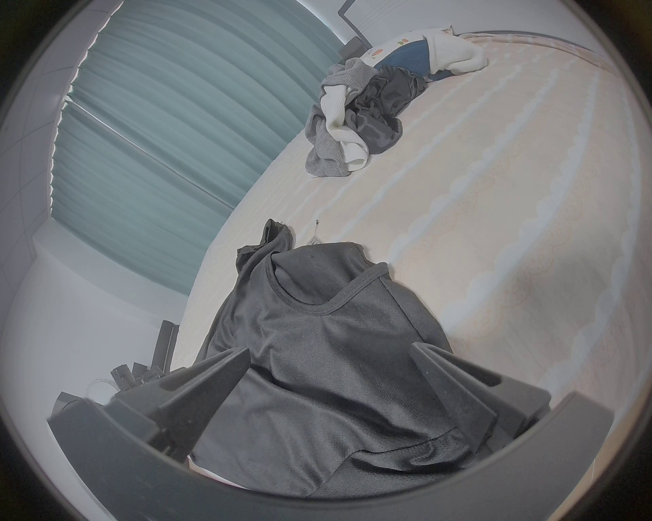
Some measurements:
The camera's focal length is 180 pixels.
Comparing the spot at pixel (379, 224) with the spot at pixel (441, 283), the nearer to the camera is the spot at pixel (441, 283).
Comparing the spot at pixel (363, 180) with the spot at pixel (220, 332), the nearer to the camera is the spot at pixel (363, 180).
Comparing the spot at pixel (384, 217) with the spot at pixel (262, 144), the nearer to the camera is the spot at pixel (384, 217).
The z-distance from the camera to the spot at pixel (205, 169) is 1244mm.
